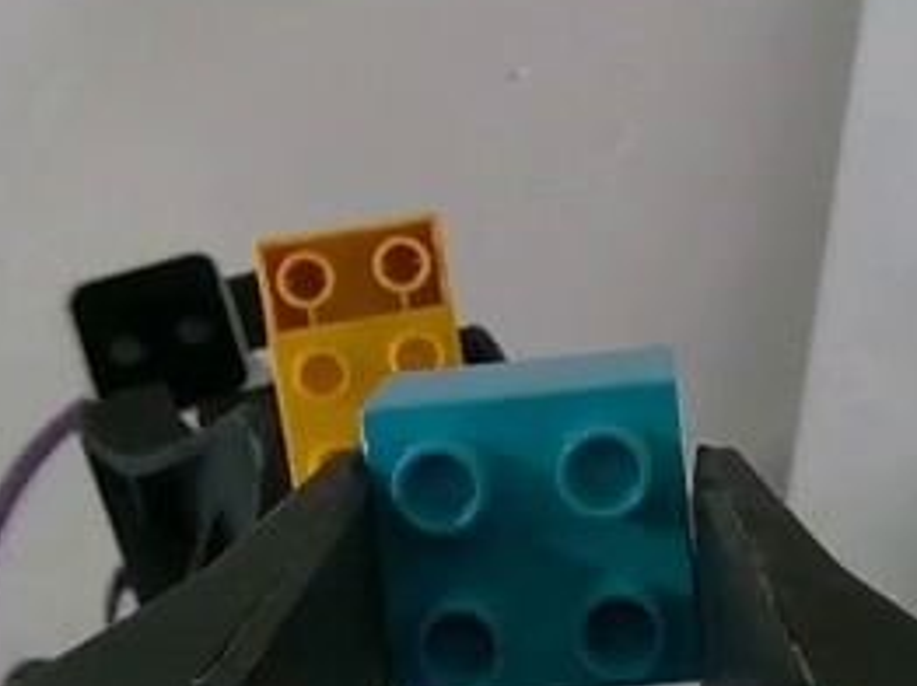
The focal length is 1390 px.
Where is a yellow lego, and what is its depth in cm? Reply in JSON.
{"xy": [358, 306], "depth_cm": 24.1}
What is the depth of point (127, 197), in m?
0.719
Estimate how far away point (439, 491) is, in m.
0.135
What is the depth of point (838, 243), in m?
0.694
